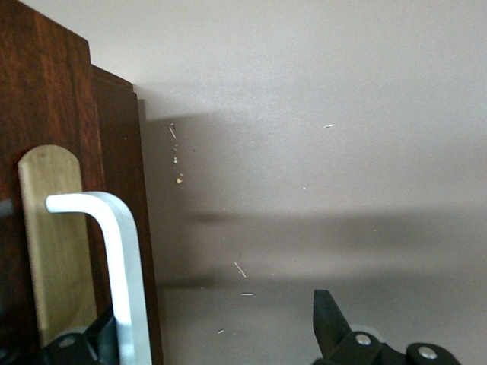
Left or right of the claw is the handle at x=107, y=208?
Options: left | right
left

